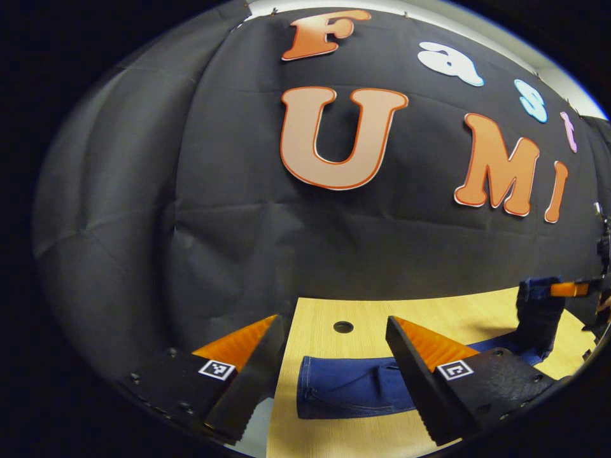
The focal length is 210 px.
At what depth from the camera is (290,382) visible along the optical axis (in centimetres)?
31.0

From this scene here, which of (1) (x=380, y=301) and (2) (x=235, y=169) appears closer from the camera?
(2) (x=235, y=169)

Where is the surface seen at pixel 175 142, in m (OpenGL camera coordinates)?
(-0.319, 0.230, -0.373)

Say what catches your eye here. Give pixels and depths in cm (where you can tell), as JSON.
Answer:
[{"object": "cuffs", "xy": [536, 286]}, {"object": "leg", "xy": [538, 324]}, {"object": "table", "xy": [373, 318], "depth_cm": 53.9}, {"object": "jeans", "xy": [349, 394]}]

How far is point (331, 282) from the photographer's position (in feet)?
1.999

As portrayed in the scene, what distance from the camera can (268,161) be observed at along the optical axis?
18.42 inches

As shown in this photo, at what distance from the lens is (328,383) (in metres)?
0.302

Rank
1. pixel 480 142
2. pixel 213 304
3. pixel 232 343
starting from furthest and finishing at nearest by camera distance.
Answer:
pixel 213 304 > pixel 480 142 > pixel 232 343

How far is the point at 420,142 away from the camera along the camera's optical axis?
0.406 meters

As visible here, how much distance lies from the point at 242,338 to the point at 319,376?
0.353 meters

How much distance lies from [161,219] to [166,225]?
0.077 ft

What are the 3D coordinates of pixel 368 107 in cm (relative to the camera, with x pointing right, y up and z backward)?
(13.5, 32.8, -38.1)

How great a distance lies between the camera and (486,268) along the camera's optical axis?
516 mm

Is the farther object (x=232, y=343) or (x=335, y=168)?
(x=335, y=168)

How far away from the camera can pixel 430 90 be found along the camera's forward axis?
338 mm

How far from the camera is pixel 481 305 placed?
502 mm

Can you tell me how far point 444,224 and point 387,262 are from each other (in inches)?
8.49

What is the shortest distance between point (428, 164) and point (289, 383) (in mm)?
670
